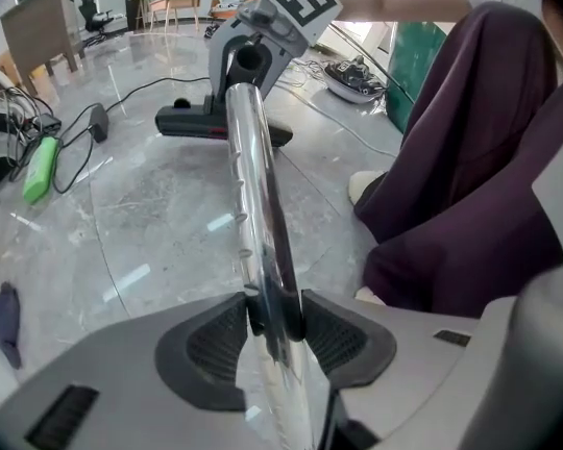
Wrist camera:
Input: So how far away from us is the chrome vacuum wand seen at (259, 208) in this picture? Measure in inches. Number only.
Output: 4.1
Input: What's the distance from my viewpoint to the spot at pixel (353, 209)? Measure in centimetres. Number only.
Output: 34.4
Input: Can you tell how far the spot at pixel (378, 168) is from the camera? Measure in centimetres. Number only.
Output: 46.1
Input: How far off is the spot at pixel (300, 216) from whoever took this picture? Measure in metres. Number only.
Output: 0.294
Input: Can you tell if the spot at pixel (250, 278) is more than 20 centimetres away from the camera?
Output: no
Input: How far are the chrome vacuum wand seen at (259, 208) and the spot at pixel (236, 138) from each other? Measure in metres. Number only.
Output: 0.060
